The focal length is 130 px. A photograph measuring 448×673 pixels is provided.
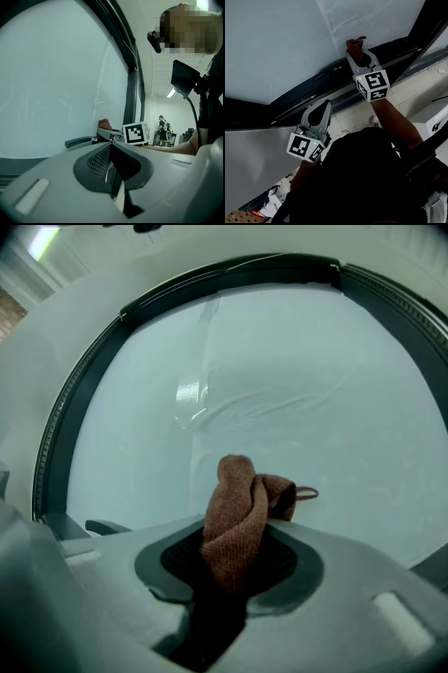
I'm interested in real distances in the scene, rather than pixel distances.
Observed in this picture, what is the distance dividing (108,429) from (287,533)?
0.31 metres

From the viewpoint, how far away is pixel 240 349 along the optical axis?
0.572ft

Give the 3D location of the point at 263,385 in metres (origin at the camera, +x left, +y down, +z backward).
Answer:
(-0.045, -0.074, -0.145)

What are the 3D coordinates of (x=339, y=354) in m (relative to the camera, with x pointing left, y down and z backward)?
(-0.162, -0.134, -0.128)

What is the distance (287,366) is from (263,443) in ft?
0.36

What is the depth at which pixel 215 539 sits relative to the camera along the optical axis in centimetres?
6.9

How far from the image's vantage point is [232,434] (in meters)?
0.14

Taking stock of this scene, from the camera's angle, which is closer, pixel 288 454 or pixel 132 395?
pixel 288 454

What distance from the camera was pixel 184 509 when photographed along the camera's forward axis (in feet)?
0.42

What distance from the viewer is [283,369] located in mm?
144

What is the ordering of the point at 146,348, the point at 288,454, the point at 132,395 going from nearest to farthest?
the point at 288,454, the point at 132,395, the point at 146,348

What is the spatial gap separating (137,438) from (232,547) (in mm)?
184

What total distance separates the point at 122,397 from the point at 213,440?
0.773 feet

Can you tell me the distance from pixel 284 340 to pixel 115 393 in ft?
1.15

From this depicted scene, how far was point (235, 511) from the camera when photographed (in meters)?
0.07

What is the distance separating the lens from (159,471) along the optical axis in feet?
0.49

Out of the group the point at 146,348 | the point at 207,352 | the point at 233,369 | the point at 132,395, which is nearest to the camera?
the point at 233,369

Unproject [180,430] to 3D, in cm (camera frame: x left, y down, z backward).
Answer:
(5.2, -2.2, -15.8)

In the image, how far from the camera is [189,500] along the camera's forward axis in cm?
13.0

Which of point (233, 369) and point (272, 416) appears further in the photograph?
point (233, 369)

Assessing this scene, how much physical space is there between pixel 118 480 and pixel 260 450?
199 mm

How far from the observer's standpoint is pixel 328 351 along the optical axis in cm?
13.5
